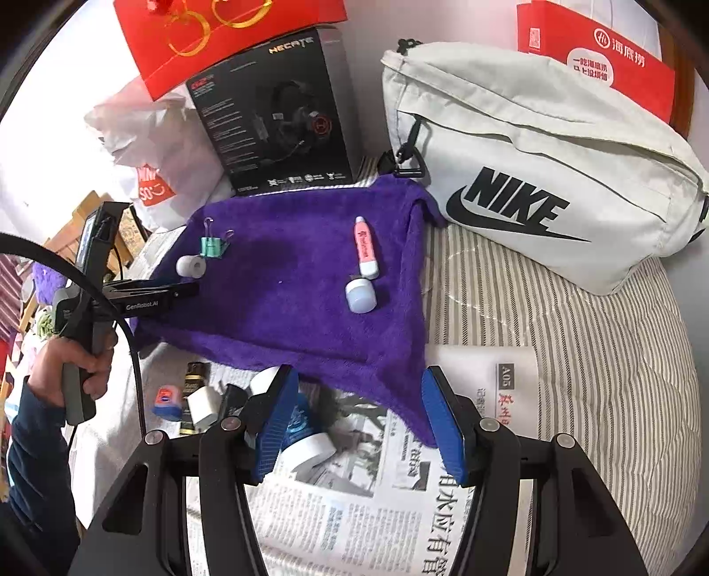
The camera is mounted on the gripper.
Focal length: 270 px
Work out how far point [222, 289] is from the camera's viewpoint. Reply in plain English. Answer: The estimated depth of point [222, 289] from the camera is 11.3 inches.
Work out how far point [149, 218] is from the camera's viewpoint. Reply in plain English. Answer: The estimated depth of point [149, 218] from the camera is 14.9 inches.
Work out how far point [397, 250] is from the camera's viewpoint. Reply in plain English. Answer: The estimated depth of point [397, 250] from the camera is 10.7 inches.
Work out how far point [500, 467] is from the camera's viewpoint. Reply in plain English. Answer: The estimated depth of point [500, 467] from the camera is 2.2 inches.
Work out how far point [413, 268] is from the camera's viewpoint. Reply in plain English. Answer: The estimated depth of point [413, 268] from the camera is 8.7 inches.
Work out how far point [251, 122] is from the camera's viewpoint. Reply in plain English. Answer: The estimated depth of point [251, 122] from the camera is 11.6 inches.
